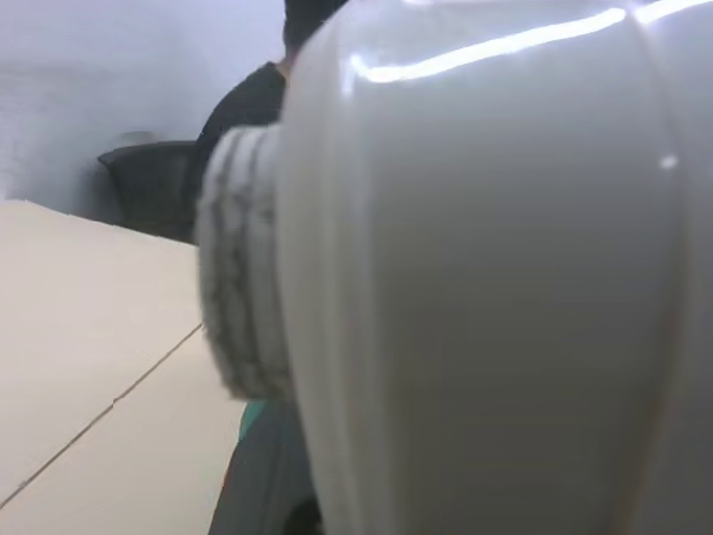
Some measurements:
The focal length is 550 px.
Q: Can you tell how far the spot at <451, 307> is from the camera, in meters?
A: Roughly 0.042 m from the viewpoint.
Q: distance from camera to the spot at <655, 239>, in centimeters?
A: Roughly 4.1 cm.
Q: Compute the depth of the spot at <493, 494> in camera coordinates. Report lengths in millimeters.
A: Estimated at 47 mm.
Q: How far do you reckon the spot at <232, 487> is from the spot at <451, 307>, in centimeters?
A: Around 4.1 cm, point to point.
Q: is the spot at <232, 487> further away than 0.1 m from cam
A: No
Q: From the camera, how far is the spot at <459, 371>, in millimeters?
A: Approximately 43 mm.
